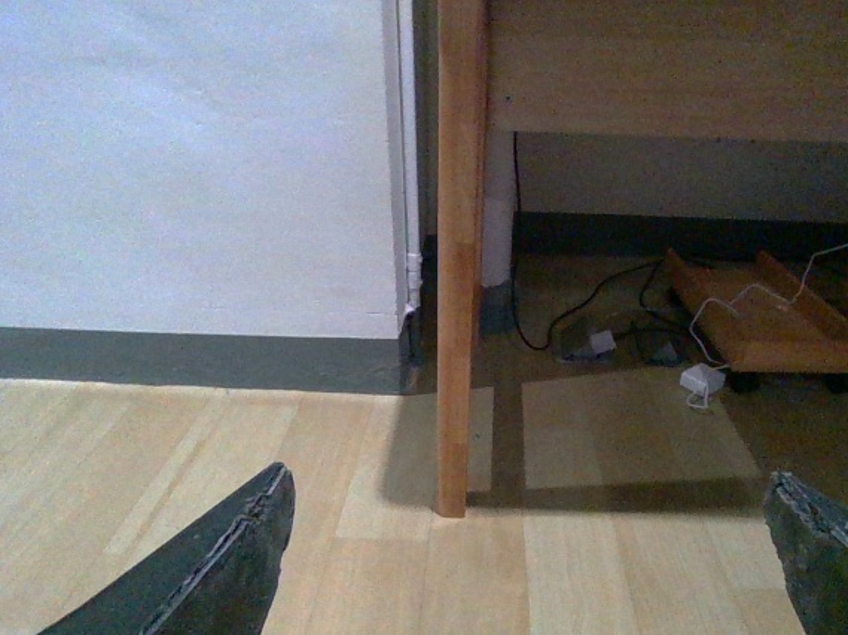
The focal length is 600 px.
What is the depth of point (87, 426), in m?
0.94
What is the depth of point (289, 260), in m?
0.95
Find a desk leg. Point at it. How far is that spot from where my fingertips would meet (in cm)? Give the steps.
Where the fingertips would meet: pixel (527, 490), depth ≈ 10.2 cm
Desk leg: pixel (461, 253), depth ≈ 59.5 cm
Ahead = object depth − fingertip depth = 59.5 − 10.2 = 49.3 cm
Right of the fingertips ≈ -2.2 cm
Down from the fingertips ≈ -13.3 cm
Total distance = √(ahead² + right² + down²) = √(49.3² + (-2.2)² + (-13.3)²) = 51.1 cm
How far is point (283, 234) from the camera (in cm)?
92.8
